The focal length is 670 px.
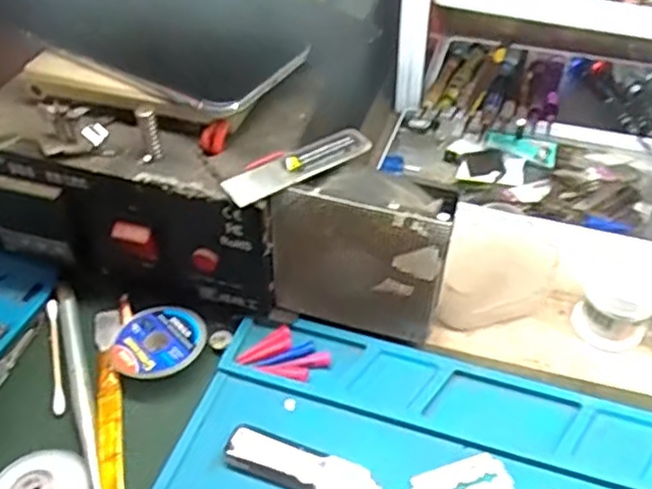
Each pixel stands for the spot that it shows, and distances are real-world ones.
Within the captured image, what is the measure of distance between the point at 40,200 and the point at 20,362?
81 millimetres

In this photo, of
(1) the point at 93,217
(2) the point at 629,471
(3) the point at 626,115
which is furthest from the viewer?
(3) the point at 626,115

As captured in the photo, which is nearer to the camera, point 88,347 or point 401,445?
point 401,445

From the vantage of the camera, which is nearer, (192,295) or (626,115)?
(192,295)

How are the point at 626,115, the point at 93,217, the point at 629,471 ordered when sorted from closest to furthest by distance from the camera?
the point at 629,471, the point at 93,217, the point at 626,115

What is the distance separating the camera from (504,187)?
413 mm

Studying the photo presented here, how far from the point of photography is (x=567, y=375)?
1.073ft

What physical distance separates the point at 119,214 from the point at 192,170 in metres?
0.04

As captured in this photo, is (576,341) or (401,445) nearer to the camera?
(401,445)

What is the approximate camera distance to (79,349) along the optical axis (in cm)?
32.9

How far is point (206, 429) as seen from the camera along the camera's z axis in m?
0.30

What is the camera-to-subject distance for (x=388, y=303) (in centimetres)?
31.9

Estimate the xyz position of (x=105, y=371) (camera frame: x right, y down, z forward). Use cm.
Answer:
(-10.5, 6.1, 31.9)

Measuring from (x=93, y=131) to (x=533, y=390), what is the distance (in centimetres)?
23.5

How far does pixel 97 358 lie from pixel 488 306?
0.20 m

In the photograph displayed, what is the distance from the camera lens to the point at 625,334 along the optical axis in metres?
0.33

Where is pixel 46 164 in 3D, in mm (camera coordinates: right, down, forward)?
(-127, -37, 305)

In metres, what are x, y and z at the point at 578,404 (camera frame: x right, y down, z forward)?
(0.116, 0.073, 0.305)

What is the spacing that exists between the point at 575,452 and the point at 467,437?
47 mm

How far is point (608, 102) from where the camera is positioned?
0.46 metres

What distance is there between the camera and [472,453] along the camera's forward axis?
0.29 m

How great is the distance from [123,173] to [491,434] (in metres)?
0.20

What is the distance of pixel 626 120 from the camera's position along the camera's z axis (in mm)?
441
